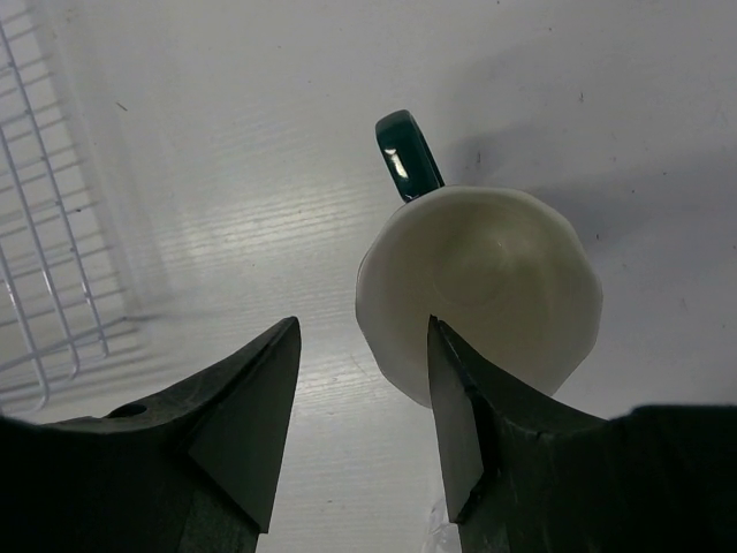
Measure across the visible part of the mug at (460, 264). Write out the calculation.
True span ≈ 7.9 cm
Edge pixels: (367, 252), (599, 282)
Span in the image = √((599 - 367)² + (282 - 252)²) = 234 px
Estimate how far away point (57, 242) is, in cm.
31.6
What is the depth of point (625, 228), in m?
0.25
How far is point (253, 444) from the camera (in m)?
0.10
